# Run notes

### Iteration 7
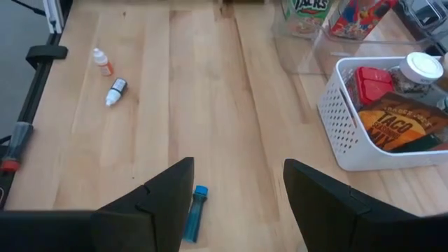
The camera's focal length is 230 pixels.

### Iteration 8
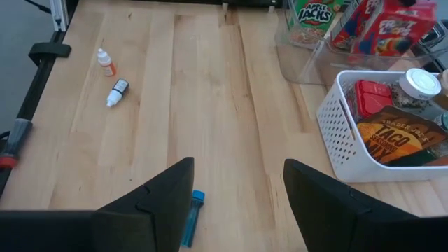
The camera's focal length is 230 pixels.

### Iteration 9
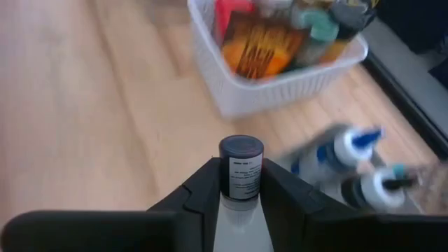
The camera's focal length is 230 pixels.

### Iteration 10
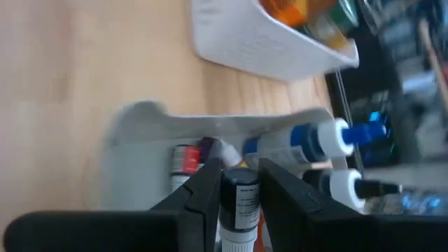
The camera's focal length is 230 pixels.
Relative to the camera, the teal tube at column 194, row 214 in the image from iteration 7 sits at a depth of 26.7 cm.
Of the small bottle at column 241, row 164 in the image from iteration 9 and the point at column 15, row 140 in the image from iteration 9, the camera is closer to the small bottle at column 241, row 164 in the image from iteration 9.
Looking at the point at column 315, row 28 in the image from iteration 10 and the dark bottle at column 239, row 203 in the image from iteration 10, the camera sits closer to the dark bottle at column 239, row 203 in the image from iteration 10.
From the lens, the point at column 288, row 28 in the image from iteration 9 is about 21.5 cm away.
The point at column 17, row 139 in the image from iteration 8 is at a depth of 29.6 cm.
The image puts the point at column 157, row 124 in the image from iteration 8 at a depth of 34.3 cm.
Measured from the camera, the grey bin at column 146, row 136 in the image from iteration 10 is 16.2 cm away.
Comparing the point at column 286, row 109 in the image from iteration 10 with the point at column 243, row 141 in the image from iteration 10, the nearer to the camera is the point at column 243, row 141 in the image from iteration 10.
